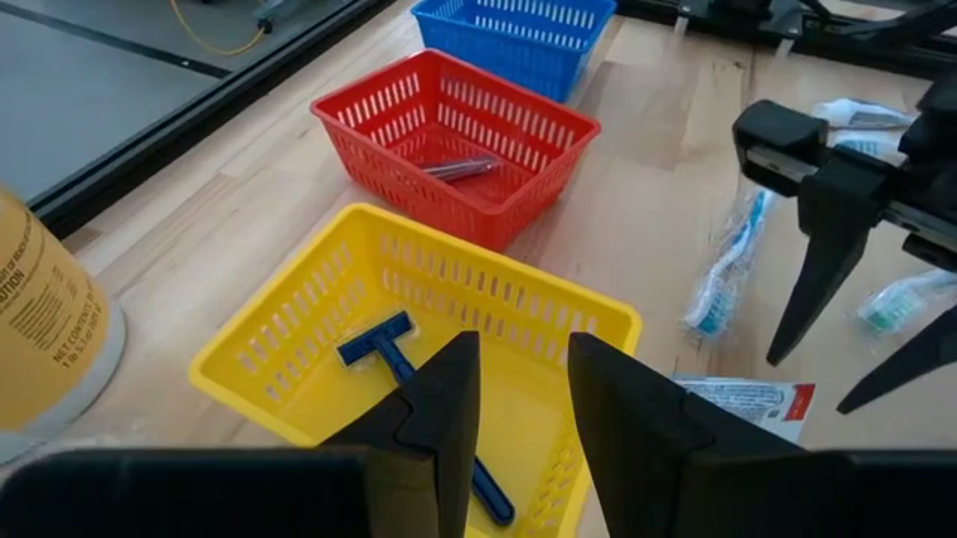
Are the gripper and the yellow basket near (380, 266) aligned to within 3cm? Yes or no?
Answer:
No
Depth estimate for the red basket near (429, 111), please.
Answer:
~37.9cm
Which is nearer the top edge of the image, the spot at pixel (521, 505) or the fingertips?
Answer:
The fingertips
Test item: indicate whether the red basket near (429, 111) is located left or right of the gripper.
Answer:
Left
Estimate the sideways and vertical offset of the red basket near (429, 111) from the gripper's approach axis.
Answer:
Left: 5.3cm; up: 4.6cm
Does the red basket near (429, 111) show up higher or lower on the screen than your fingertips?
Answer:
Higher
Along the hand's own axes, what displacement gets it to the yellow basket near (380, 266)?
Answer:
Left: 6.6cm; down: 3.0cm; forward: 15.1cm
